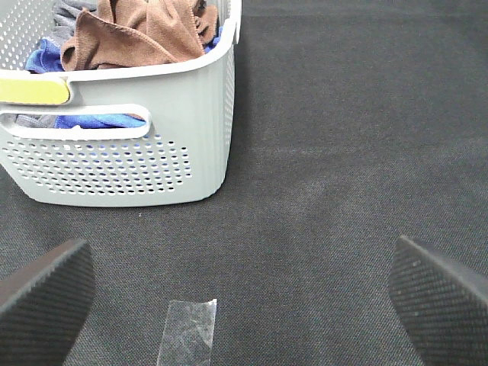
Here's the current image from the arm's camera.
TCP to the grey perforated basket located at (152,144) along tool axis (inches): 8.4
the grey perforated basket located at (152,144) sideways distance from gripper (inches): left 3.0
